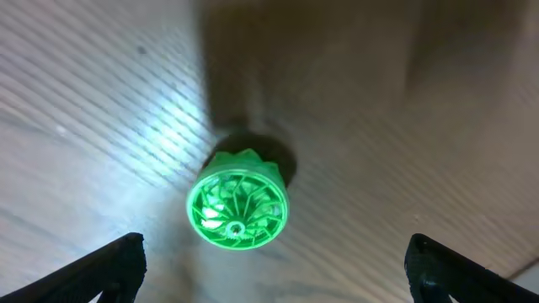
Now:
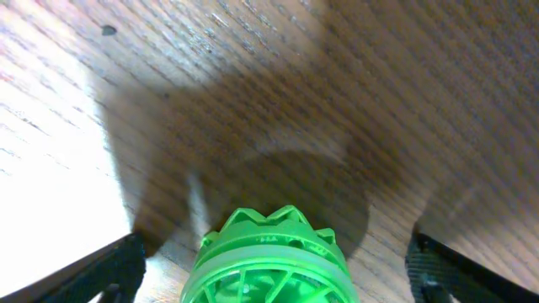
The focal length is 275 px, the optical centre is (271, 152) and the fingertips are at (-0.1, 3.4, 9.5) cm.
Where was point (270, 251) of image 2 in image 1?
[234, 166]
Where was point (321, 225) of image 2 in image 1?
[267, 160]
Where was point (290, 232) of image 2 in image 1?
[247, 159]
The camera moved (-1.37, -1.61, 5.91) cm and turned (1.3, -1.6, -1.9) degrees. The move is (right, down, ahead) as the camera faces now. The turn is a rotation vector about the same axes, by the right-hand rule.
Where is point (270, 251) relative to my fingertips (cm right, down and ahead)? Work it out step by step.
Same point in image 1: (234, 166)
Lens distortion: small
Without the rotation = (234, 166) rotated by (-1.3, 1.6, 1.9) degrees = (241, 171)
Parallax in y = 171 − 251 = -80 px
Pixels from centre = 171 − 152 = 19 px
Depth = (focal length × move down − pixels from centre × move ahead) ÷ parallax = (275 × (-1.61) − 19 × 5.91) ÷ (-80) = (-442.75 − 112.29) ÷ (-80) = -555.04 ÷ (-80) = 6.9 cm
Right of the camera = (x − centre x) × depth ÷ focal length = (270 − 271) × 6.9 ÷ 275 = 0.0 cm
Down from the camera = (y − centre y) × depth ÷ focal length = (251 − 152) × 6.9 ÷ 275 = 2.5 cm
Offset = (right, down, depth) − fingertips = (0.0, 2.5, 6.9) − (-0.1, 3.4, 9.5) = (0.1, -0.9, -2.6) cm
Between the fingers? no
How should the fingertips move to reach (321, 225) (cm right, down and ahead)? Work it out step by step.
Same point in image 1: (267, 160)
Lens distortion: small
Without the rotation = (267, 160) rotated by (-1.3, 1.6, 1.9) degrees = (274, 166)
Parallax in y = 166 − 225 = -59 px
Pixels from centre = 166 − 152 = 14 px
Depth = (focal length × move down − pixels from centre × move ahead) ÷ parallax = (275 × (-1.61) − 14 × 5.91) ÷ (-59) = (-442.75 − 82.74) ÷ (-59) = -525.49 ÷ (-59) = 8.9 cm
Right of the camera = (x − centre x) × depth ÷ focal length = (321 − 271) × 8.9 ÷ 275 = 1.6 cm
Down from the camera = (y − centre y) × depth ÷ focal length = (225 − 152) × 8.9 ÷ 275 = 2.4 cm
Offset = (right, down, depth) − fingertips = (1.6, 2.4, 8.9) − (-0.1, 3.4, 9.5) = (1.7, -1.0, -0.6) cm
Between the fingers? maybe
